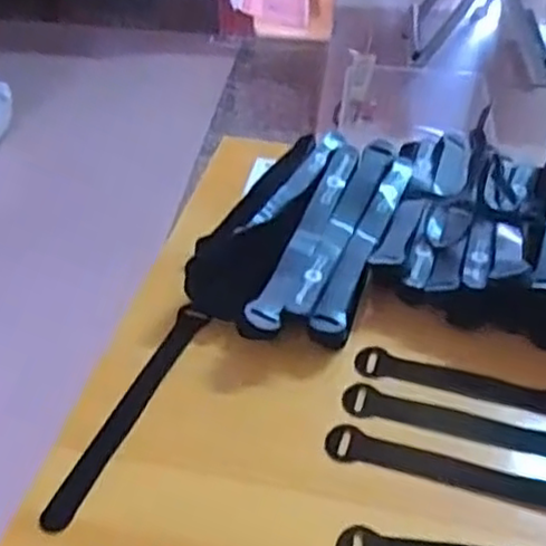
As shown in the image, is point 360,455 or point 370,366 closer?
point 360,455

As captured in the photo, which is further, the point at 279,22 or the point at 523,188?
the point at 279,22

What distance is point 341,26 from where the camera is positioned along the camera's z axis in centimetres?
203.1

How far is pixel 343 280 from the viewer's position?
1.830ft

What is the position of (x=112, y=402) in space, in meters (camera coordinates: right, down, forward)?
(-0.110, 0.089, 0.521)

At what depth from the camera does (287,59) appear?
1958mm

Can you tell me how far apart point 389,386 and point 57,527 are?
0.233 m

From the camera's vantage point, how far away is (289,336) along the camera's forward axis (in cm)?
56.5

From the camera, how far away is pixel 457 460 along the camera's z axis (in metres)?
0.494

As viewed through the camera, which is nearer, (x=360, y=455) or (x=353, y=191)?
(x=360, y=455)

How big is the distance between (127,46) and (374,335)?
1.504m

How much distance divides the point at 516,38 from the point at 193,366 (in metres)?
1.713

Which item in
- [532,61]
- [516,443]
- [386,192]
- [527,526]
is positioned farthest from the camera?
[532,61]

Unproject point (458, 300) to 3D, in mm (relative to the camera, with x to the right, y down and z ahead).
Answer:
(144, 22, 573)

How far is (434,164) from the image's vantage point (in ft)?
2.178

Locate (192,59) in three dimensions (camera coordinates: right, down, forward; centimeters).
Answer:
(-20.5, -54.4, 189.3)

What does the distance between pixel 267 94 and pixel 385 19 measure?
19.57 inches

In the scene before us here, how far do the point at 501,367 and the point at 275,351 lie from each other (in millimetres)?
168

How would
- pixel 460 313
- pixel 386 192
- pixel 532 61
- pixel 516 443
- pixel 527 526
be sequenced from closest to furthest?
1. pixel 527 526
2. pixel 516 443
3. pixel 460 313
4. pixel 386 192
5. pixel 532 61

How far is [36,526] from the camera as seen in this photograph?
457mm

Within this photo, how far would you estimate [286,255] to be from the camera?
0.567 meters

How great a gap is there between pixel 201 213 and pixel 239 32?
4.935ft

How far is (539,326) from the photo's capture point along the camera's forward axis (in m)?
0.551
